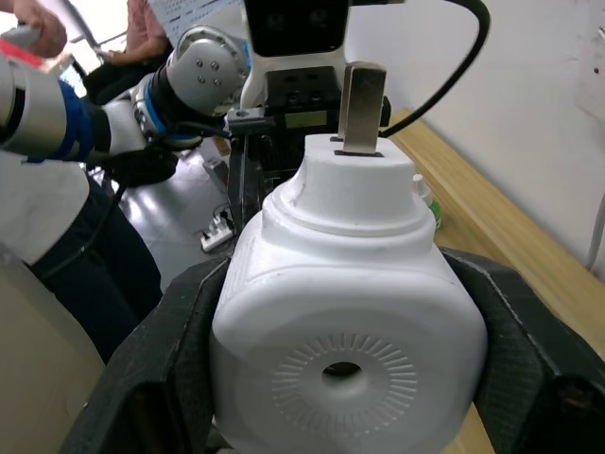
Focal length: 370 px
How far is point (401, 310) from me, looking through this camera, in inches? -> 2.6 inches
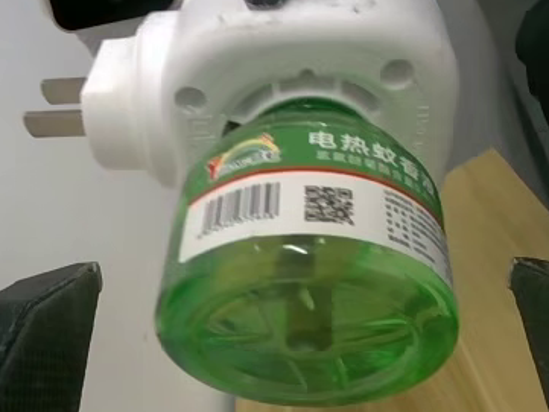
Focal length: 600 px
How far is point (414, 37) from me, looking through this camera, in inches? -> 3.9 inches
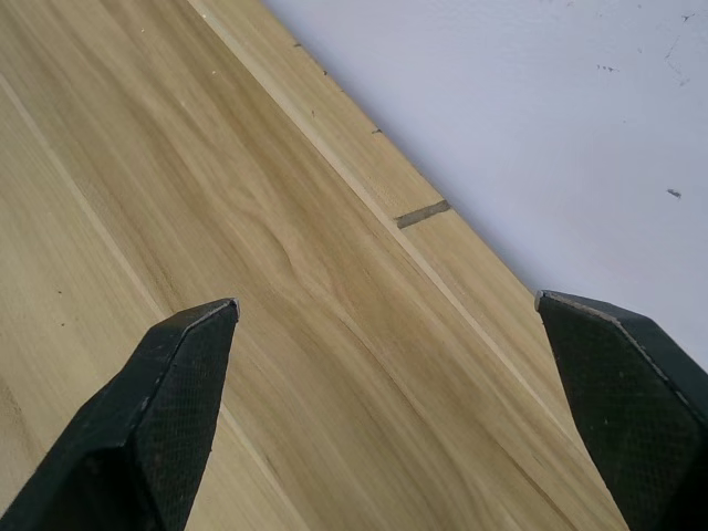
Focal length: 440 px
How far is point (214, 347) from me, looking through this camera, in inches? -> 3.4 inches
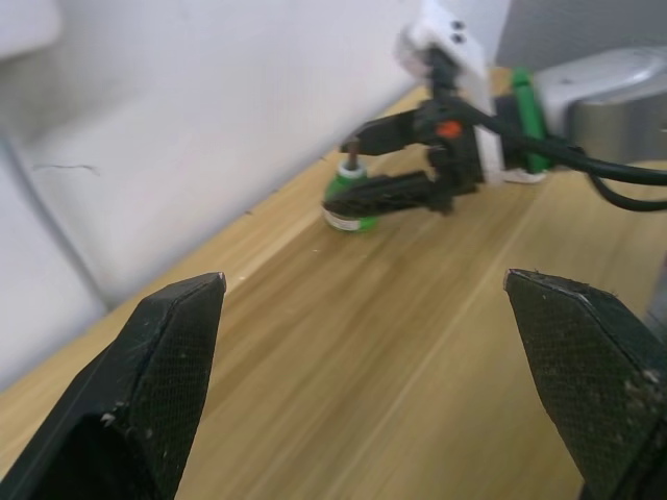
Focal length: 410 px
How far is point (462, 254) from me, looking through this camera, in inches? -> 13.3 inches
